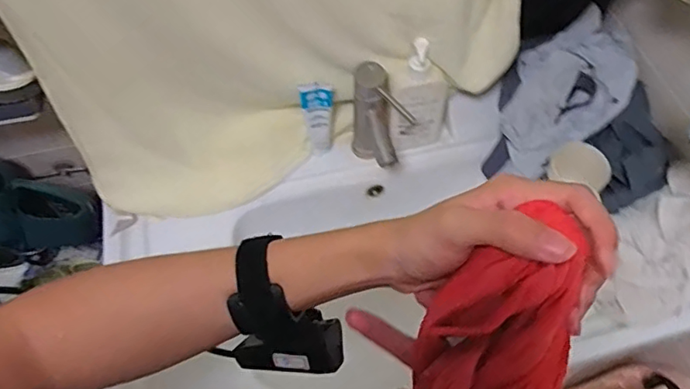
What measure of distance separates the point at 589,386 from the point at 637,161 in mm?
470

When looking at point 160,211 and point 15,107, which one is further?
point 160,211

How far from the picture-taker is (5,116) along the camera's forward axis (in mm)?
663

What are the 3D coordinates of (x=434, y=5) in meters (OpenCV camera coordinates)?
(0.113, -0.237, 0.666)

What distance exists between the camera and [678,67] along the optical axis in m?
0.73

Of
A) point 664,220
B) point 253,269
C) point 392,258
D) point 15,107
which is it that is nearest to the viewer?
point 392,258

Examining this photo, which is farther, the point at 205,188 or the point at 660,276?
the point at 205,188

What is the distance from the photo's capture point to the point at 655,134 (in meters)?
0.77

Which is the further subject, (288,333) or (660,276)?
(660,276)

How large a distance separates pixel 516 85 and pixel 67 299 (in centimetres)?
67.7

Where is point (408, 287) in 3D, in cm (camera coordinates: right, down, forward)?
(3.9, 5.5, 32.8)

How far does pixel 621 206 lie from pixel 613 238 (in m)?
0.56

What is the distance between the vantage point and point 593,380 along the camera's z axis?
1004 millimetres

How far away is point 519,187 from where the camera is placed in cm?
29.6

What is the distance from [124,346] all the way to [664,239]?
2.200 ft

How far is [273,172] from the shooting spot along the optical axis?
881 mm

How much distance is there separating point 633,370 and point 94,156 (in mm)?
947

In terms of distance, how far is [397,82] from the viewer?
768 mm

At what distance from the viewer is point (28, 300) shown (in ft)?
1.14

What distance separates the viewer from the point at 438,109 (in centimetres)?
82.2

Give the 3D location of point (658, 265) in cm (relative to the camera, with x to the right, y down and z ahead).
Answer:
(41.6, 9.2, 70.6)

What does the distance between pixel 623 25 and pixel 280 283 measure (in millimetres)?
701

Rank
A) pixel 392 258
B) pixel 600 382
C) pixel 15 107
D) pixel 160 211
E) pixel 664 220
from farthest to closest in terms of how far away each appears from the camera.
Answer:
pixel 600 382
pixel 160 211
pixel 664 220
pixel 15 107
pixel 392 258
